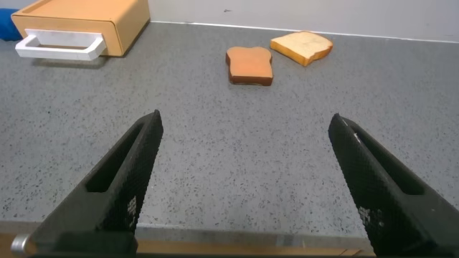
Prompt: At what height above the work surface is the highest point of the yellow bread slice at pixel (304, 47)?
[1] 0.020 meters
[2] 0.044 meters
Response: 1

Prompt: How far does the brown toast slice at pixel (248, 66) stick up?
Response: 0.023 meters.

